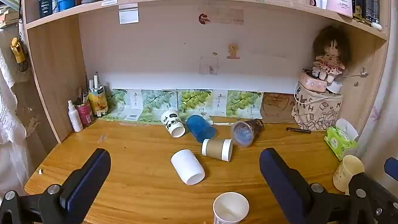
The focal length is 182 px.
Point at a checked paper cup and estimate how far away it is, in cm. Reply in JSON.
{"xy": [230, 211], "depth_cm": 32.4}
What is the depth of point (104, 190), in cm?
42.0
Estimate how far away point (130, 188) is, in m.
0.437
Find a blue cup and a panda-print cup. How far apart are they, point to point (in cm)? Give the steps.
Blue cup: at (200, 128), depth ≈ 60.5 cm
Panda-print cup: at (172, 123), depth ≈ 62.2 cm
Difference across the image ≈ 9.4 cm
Depth difference = 62.2 - 60.5 = 1.7 cm
Total distance = sqrt(difference across the image^2 + depth difference^2) = sqrt(9.4^2 + 1.7^2) = 9.6 cm
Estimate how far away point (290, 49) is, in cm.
62.2
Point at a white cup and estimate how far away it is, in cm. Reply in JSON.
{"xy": [187, 166], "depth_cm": 44.9}
